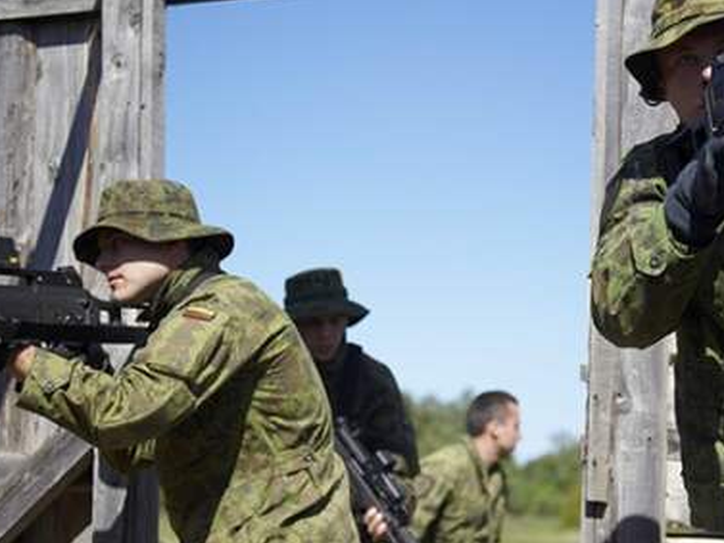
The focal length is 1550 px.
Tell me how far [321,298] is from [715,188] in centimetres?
424

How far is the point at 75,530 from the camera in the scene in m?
5.95

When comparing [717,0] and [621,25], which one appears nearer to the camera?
[717,0]

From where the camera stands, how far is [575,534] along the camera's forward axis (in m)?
32.9

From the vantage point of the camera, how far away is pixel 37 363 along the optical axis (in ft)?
14.9

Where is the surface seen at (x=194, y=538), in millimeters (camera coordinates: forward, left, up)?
(4730, 506, -809)

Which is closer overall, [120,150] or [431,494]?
[120,150]

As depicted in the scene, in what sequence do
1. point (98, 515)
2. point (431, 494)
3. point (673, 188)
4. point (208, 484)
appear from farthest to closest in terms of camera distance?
1. point (431, 494)
2. point (98, 515)
3. point (208, 484)
4. point (673, 188)

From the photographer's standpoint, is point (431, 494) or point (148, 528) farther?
point (431, 494)

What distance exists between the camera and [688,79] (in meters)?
3.47

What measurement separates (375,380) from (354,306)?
376 millimetres

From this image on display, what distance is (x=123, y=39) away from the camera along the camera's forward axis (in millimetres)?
5845

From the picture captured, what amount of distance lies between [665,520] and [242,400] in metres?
1.40

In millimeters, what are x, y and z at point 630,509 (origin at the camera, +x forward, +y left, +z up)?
(4913, -855, -757)

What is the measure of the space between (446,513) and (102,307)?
4949mm

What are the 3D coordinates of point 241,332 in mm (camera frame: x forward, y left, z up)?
(4633, 359, -183)

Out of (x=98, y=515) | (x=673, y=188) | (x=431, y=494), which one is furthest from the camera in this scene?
(x=431, y=494)

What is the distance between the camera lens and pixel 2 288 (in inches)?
190

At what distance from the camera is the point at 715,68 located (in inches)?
123

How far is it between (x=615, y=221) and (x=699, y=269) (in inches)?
14.0

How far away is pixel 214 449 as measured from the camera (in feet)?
15.5

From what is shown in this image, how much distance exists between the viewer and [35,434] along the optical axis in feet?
19.6

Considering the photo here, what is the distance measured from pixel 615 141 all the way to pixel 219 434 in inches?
63.3
